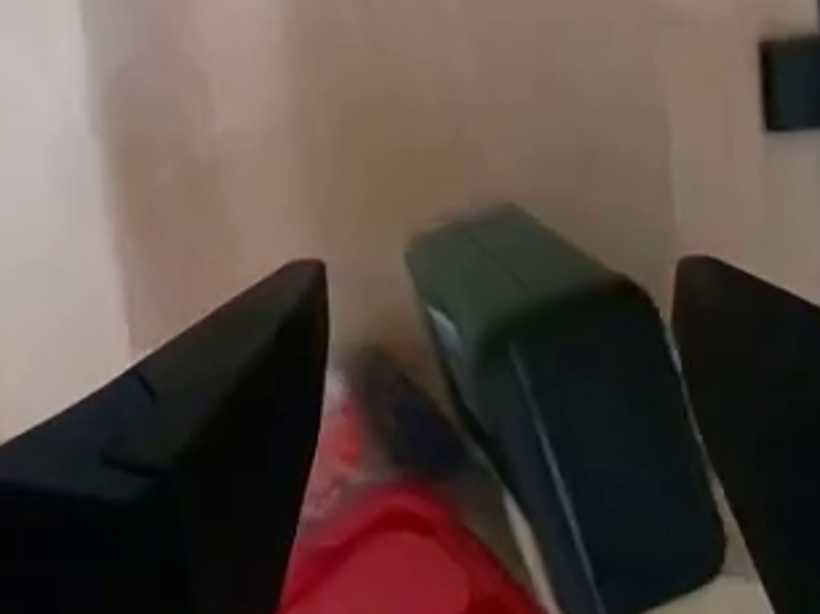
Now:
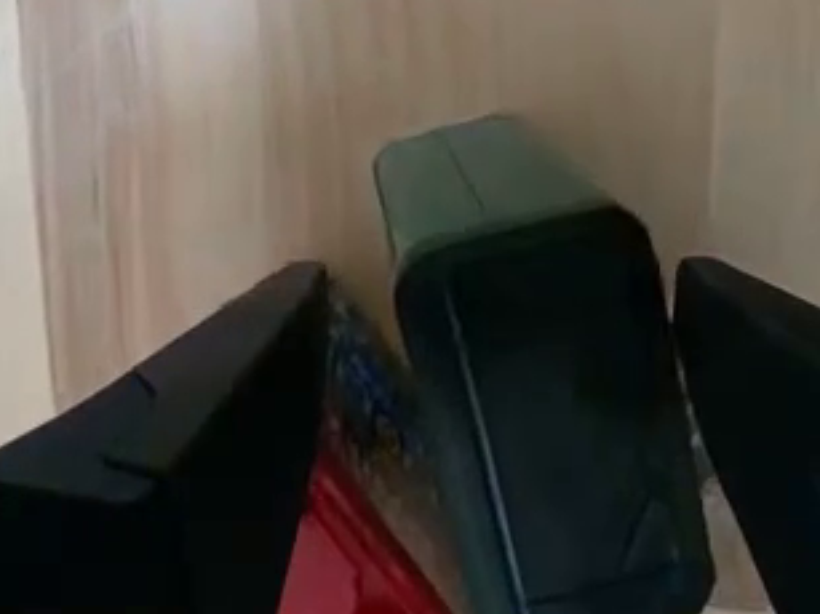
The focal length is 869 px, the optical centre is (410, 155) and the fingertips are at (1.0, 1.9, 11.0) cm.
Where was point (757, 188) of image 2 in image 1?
[714, 234]
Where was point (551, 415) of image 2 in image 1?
[601, 437]
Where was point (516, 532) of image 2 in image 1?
[584, 529]
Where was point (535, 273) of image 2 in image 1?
[576, 334]
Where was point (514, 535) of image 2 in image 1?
[582, 531]
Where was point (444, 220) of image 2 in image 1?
[499, 302]
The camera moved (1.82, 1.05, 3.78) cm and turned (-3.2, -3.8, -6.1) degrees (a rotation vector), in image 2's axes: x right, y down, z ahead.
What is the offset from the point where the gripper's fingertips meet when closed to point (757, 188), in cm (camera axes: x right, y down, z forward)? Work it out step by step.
In image 1: (714, 234)
Lens distortion: small
With the camera's turn undone = (714, 234) rotated by (3.2, 3.8, 6.1) degrees = (771, 222)
Disparity in y = 222 - 188 = 34 px
Pixels from centre = 222 - 155 = 67 px
Depth = (focal length * move down - pixels from centre * move ahead) / disparity = (869 * 1.05 - 67 * 3.78) / 34 = (912.45 - 253.26) / 34 = 659.19 / 34 = 19.4 cm
Right of the camera = (x - centre x) * depth / focal length = (757 - 410) * 19.4 / 869 = 7.7 cm
Down from the camera = (y - centre y) * depth / focal length = (188 - 155) * 19.4 / 869 = 0.7 cm
From the fingertips = (right, down, depth) - fingertips = (7.7, 0.7, 19.4) - (1.0, 1.9, 11.0) = (6.7, -1.2, 8.4) cm
Is that point where the fingertips would close? no
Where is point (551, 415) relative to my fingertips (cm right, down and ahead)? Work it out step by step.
In image 1: (601, 437)
Lens distortion: small
With the camera's turn undone = (601, 437) rotated by (3.2, 3.8, 6.1) degrees = (630, 410)
Disparity in x = 630 - 551 = 79 px
Pixels from centre = 630 - 410 = 220 px
Depth = (focal length * move right - pixels from centre * move ahead) / disparity = (869 * 1.82 - 220 * 3.78) / 79 = (1581.58 - 831.6) / 79 = 749.98 / 79 = 9.5 cm
Right of the camera = (x - centre x) * depth / focal length = (551 - 410) * 9.5 / 869 = 1.5 cm
Down from the camera = (y - centre y) * depth / focal length = (415 - 155) * 9.5 / 869 = 2.8 cm
From the fingertips = (right, down, depth) - fingertips = (1.5, 2.8, 9.5) - (1.0, 1.9, 11.0) = (0.5, 0.9, -1.5) cm
Is that point where the fingertips would close? yes
